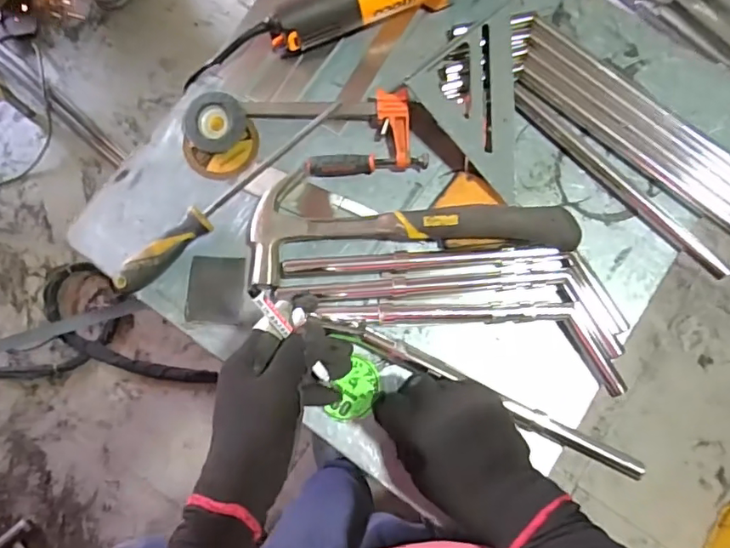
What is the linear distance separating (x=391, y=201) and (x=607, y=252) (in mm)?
241

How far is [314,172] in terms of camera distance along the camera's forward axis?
0.58 m

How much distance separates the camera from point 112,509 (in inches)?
54.14

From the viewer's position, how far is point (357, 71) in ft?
2.07

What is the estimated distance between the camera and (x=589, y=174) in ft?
1.96

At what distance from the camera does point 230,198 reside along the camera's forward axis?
0.59 metres

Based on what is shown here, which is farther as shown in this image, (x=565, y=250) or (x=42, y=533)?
(x=42, y=533)

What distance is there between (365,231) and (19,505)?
53.19 inches

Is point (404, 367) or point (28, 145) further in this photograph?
point (28, 145)

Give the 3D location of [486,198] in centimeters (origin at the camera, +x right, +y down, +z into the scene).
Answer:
(12.8, -8.0, 56.8)

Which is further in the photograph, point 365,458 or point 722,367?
point 722,367

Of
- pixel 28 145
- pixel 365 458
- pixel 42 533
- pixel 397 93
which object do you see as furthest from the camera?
pixel 28 145

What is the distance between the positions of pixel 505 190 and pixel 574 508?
0.30 m

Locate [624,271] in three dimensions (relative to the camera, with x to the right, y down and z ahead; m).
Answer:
(0.278, -0.003, 0.577)

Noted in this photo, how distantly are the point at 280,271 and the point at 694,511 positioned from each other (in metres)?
1.43

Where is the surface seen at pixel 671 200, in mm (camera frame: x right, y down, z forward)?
(339, -81, 594)

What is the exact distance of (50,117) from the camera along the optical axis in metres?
1.59

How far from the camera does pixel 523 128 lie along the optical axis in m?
0.61

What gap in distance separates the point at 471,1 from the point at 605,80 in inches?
7.16

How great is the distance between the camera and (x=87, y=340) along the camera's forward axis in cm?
143.7

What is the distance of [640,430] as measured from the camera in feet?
4.86

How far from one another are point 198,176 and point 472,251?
31.1cm

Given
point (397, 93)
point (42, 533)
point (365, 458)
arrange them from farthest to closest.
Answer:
point (42, 533), point (397, 93), point (365, 458)
